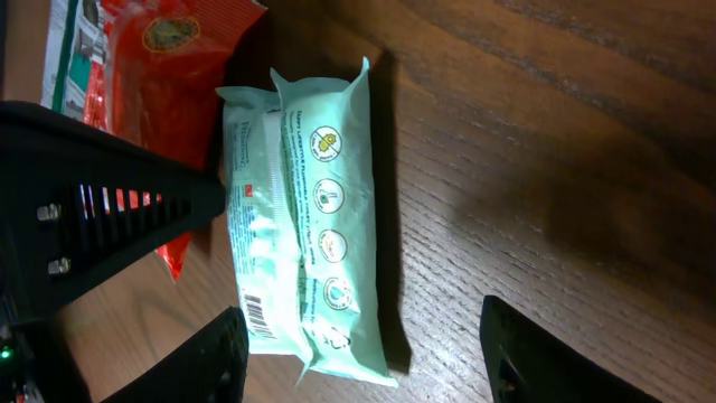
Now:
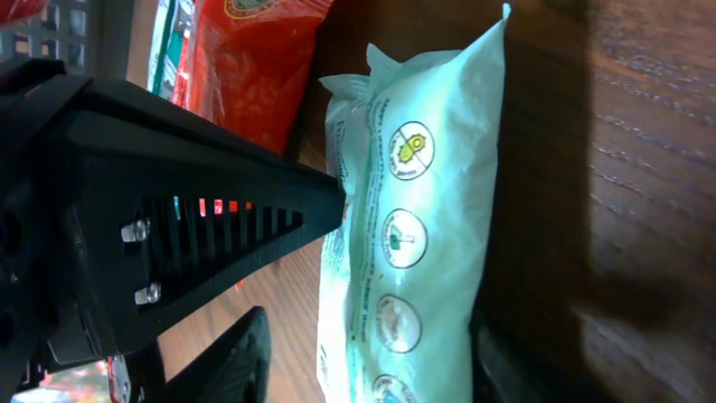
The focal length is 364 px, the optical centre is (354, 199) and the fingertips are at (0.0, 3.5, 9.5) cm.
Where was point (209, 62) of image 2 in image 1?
[133, 88]
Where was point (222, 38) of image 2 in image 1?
[144, 69]
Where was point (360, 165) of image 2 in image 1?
[272, 154]
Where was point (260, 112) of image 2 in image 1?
[184, 130]
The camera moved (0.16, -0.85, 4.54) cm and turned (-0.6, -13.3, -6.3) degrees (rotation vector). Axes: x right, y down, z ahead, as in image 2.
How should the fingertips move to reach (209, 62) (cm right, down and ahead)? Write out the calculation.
In image 1: (133, 88)
Lens distortion: small
With the camera's turn undone = (133, 88) rotated by (0.6, 13.3, 6.3) degrees = (247, 78)
Parallax in x = 247 - 209 = 38 px
Pixels from centre = 247 - 354 = -107 px
Depth = (focal length * move right - pixels from centre * move ahead) / parallax = (364 * 0.16 - (-107) * 4.54) / 38 = (58.24 - (-485.78)) / 38 = 544.02 / 38 = 14.3 cm
Right of the camera = (x - centre x) * depth / focal length = (209 - 354) * 14.3 / 364 = -5.7 cm
Down from the camera = (y - centre y) * depth / focal length = (62 - 199) * 14.3 / 364 = -5.4 cm
From the fingertips = (right, down, depth) - fingertips = (-5.7, -5.4, 14.3) - (0.0, 3.5, 9.5) = (-5.7, -8.9, 4.8) cm
If I closed now, would that point be between the fingertips? no
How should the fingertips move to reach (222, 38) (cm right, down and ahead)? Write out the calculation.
In image 1: (144, 69)
Lens distortion: small
With the camera's turn undone = (144, 69) rotated by (0.6, 13.3, 6.3) degrees = (258, 61)
Parallax in x = 258 - 222 = 36 px
Pixels from centre = 258 - 354 = -96 px
Depth = (focal length * move right - pixels from centre * move ahead) / parallax = (364 * 0.16 - (-96) * 4.54) / 36 = (58.24 - (-435.84)) / 36 = 494.08 / 36 = 13.7 cm
Right of the camera = (x - centre x) * depth / focal length = (222 - 354) * 13.7 / 364 = -5.0 cm
Down from the camera = (y - centre y) * depth / focal length = (38 - 199) * 13.7 / 364 = -6.1 cm
From the fingertips = (right, down, depth) - fingertips = (-5.0, -6.1, 13.7) - (0.0, 3.5, 9.5) = (-5.0, -9.6, 4.2) cm
If I closed now, would that point be between the fingertips? no
